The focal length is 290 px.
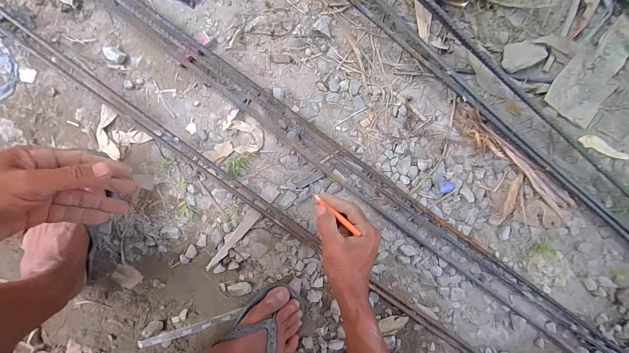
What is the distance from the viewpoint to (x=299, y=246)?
1.717 feet

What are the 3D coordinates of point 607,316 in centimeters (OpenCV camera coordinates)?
(55.1, 26.4, 54.3)

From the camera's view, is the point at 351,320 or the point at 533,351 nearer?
the point at 351,320

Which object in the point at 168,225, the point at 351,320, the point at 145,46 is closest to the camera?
the point at 351,320

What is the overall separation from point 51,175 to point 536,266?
0.715m

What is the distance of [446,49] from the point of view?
485 millimetres

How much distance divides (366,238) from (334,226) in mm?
45

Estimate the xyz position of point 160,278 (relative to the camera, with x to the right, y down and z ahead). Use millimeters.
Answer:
(-278, 185, 522)

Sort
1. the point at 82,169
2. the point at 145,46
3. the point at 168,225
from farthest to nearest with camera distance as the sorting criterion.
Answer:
the point at 168,225, the point at 145,46, the point at 82,169

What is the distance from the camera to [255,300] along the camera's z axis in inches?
20.36

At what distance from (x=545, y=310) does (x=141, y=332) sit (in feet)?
2.447

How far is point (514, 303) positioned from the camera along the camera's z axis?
528mm

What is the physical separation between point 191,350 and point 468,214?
1.869 feet

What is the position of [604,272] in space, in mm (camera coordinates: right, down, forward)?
(530, 175, 529)

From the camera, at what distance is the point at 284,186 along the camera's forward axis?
1.665ft

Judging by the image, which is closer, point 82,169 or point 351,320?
point 82,169

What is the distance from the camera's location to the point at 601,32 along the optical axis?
0.477m

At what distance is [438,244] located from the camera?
0.526 metres

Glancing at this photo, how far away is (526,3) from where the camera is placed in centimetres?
46.2

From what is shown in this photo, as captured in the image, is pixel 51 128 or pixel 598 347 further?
pixel 598 347

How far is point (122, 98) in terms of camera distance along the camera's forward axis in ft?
1.491

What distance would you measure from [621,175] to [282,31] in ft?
2.082

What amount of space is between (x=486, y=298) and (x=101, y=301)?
70.3 cm
